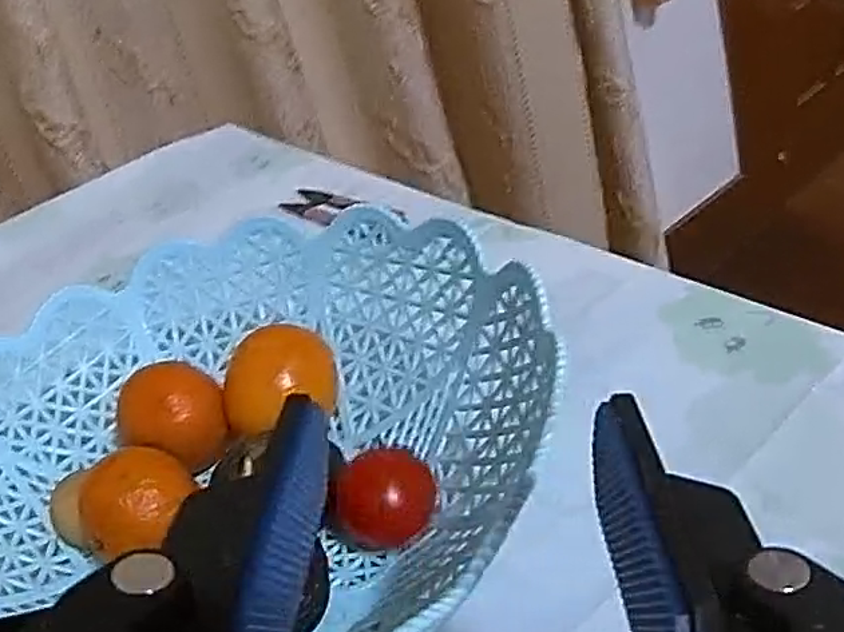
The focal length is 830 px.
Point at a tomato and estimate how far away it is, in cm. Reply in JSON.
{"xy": [383, 497], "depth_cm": 20.4}
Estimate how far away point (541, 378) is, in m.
0.194
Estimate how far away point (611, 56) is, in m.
1.008
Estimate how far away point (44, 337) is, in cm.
27.5
